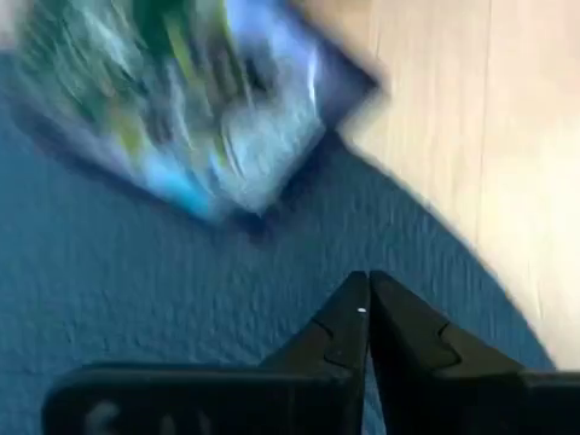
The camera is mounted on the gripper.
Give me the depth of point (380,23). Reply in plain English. It's roughly 0.15 m from the lens.
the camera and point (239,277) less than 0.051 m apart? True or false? False
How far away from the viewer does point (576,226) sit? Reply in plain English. It's about 0.13 m away.
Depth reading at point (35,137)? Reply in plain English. Approximately 0.14 m.
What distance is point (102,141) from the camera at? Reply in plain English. 0.14 m.
